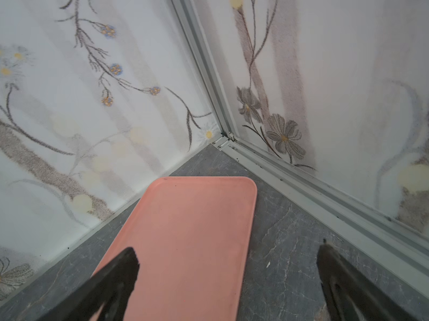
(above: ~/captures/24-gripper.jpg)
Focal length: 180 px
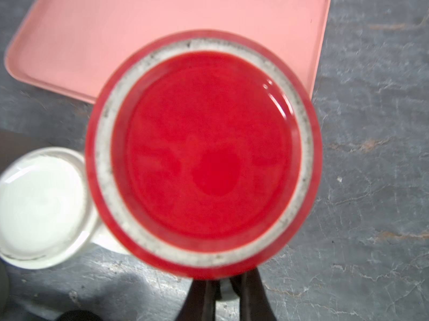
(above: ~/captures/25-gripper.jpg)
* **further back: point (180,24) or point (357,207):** Point (180,24)
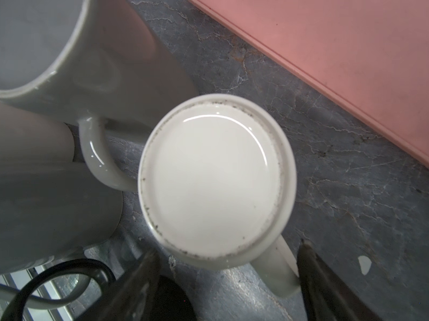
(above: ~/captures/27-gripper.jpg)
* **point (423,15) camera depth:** 12.9 cm
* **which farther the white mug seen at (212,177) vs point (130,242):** Point (130,242)
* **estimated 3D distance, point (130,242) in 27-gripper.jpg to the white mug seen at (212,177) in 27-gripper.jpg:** 14.5 cm
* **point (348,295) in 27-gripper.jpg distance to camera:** 6.2 cm
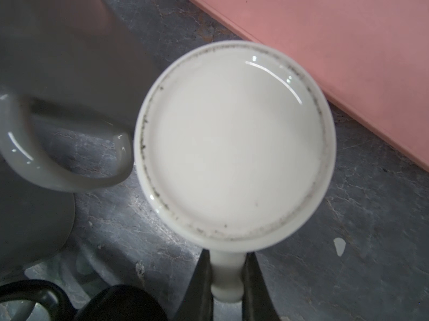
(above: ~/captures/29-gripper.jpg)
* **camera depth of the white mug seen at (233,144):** 6.6 cm
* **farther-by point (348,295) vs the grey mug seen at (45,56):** 5.6 cm
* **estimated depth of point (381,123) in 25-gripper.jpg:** 21.7 cm
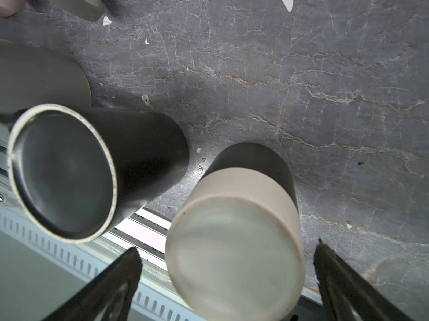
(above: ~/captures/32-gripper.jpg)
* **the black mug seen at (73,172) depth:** 11.3 cm
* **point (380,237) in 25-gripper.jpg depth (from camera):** 19.6 cm
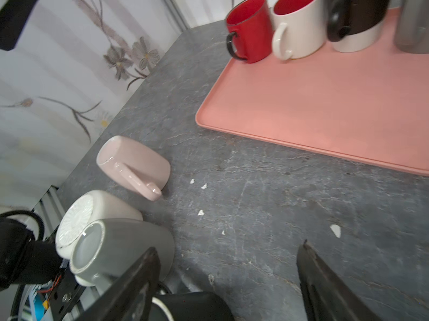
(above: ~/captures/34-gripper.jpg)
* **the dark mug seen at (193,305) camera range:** 17.0 cm
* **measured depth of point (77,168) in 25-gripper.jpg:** 14.5 cm
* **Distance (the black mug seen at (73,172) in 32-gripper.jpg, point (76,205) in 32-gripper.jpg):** 2.0 cm
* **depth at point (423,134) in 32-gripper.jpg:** 13.6 cm
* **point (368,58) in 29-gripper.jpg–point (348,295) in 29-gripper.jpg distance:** 17.3 cm
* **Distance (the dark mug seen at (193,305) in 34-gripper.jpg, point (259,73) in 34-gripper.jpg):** 37.2 cm
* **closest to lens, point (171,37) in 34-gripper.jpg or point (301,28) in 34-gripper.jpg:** Point (301,28) in 34-gripper.jpg
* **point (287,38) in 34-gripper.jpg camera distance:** 29.9 cm
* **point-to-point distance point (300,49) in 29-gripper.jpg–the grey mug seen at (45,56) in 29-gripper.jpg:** 16.1 cm
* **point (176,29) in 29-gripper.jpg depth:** 16.4 cm
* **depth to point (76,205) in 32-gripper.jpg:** 11.7 cm
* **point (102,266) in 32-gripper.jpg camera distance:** 25.0 cm
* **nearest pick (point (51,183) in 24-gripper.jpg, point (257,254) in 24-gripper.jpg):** Point (257,254) in 24-gripper.jpg
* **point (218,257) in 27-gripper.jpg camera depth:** 8.4 cm
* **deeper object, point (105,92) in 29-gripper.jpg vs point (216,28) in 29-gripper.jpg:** Point (216,28) in 29-gripper.jpg
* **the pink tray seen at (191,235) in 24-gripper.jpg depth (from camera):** 33.2 cm
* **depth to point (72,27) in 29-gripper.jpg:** 7.7 cm
